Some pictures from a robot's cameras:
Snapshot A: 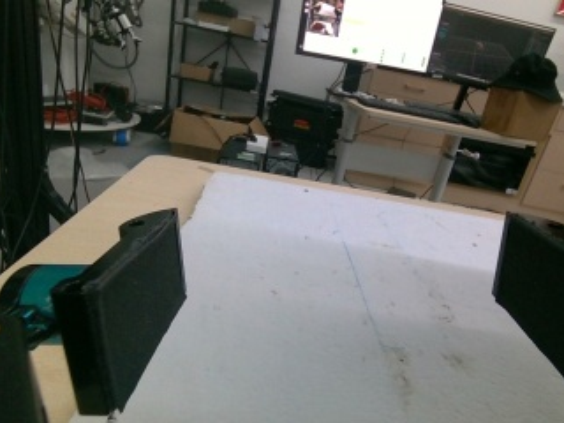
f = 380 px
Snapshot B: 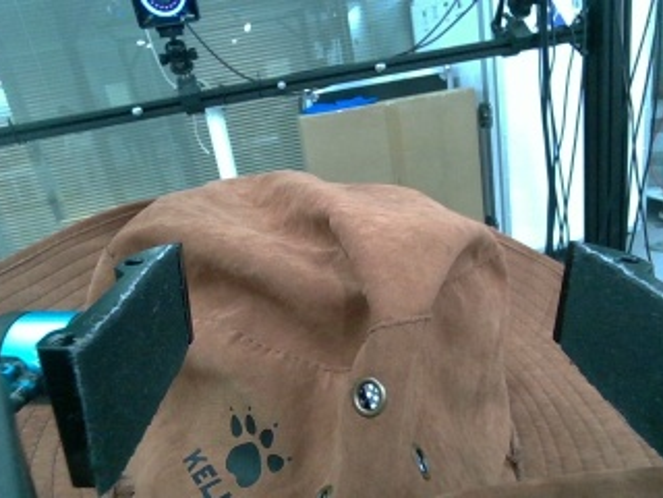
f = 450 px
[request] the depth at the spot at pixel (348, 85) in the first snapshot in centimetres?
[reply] approximately 190.1 cm
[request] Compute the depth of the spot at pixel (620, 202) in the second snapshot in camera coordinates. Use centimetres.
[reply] approximately 134.3 cm
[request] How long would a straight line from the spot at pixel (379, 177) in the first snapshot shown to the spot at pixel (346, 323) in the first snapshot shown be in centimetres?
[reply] approximately 199.8 cm
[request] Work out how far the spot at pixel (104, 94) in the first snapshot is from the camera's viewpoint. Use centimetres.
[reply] approximately 309.5 cm
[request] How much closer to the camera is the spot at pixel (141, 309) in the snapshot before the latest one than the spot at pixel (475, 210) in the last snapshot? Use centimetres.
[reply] 165.2 cm
